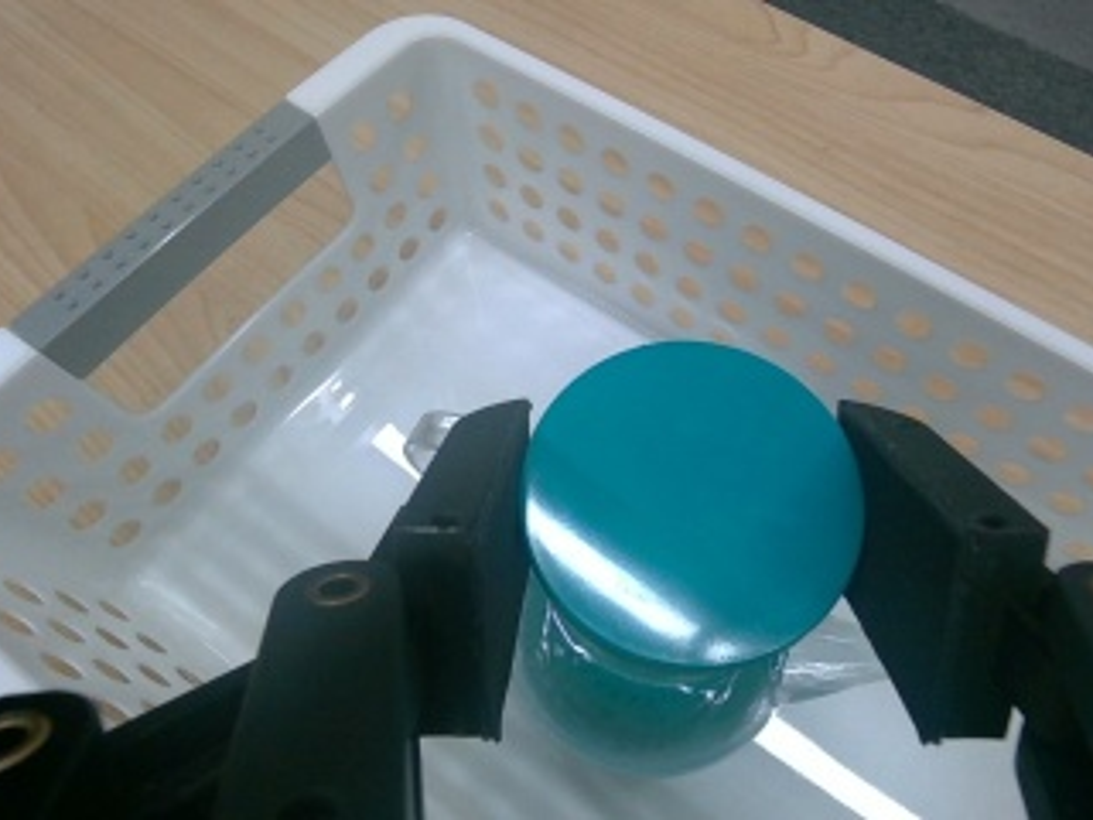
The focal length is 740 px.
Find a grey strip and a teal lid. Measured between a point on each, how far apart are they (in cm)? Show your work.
Grey strip: pixel (148, 264), depth ~ 16.1 cm
Teal lid: pixel (691, 473), depth ~ 8.4 cm
Offset across the image ~ 11.7 cm
Depth offset = 16.1 - 8.4 = 7.7 cm
Total distance = sqrt(offset across the image**2 + depth offset**2) = sqrt(11.7**2 + 7.7**2) = 14.0 cm
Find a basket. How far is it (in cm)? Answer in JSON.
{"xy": [561, 234], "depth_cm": 22.7}
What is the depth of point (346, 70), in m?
0.18
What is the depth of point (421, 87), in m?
0.20
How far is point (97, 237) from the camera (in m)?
0.25
